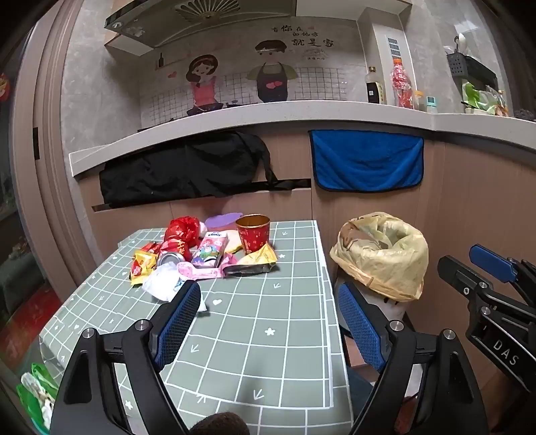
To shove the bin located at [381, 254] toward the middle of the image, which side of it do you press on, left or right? right
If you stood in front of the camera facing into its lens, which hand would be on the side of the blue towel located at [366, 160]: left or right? left
